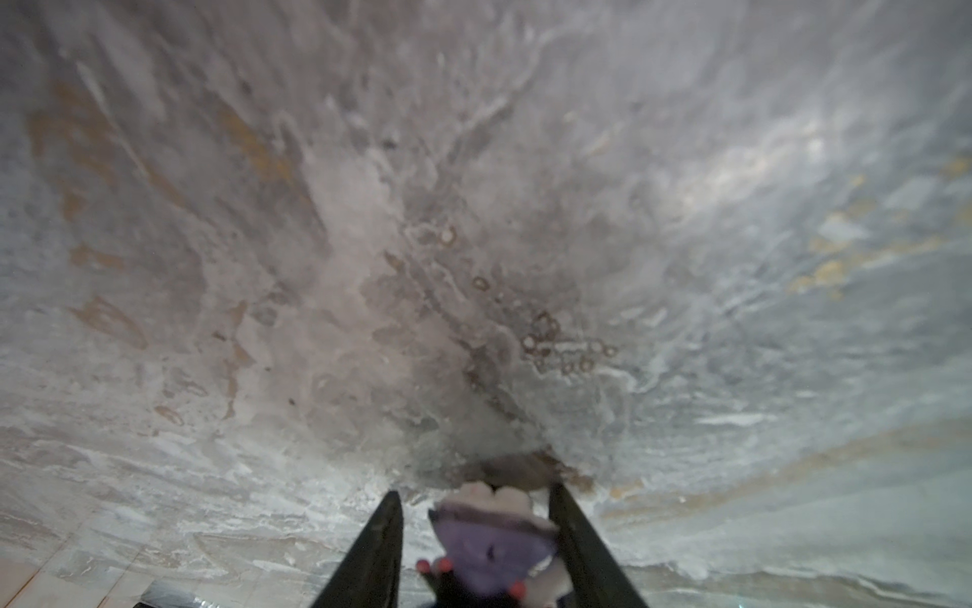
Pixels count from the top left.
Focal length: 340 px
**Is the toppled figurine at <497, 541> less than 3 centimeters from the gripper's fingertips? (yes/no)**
Yes.

